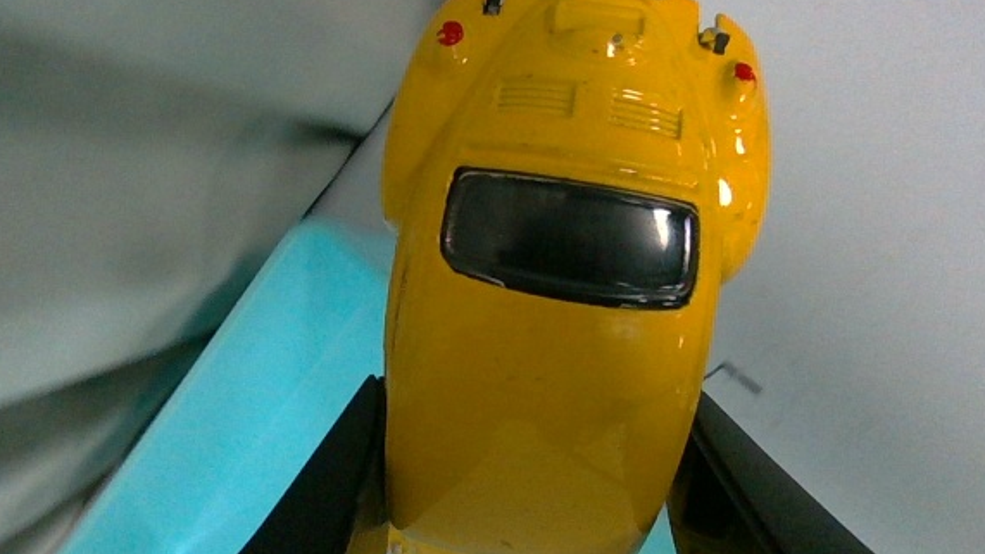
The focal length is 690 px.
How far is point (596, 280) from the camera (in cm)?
7.0
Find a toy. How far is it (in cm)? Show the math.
Position in the image: (575, 182)
Edges: (390, 281), (721, 281)
Apparent size = 721 - 390 = 331 px
Actual size ~ 3.6 cm
Distance from the camera = focal length * actual size / apparent size = 690 * 3.6 / 331 = 7.5 cm
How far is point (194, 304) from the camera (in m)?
0.269
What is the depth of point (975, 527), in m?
0.272
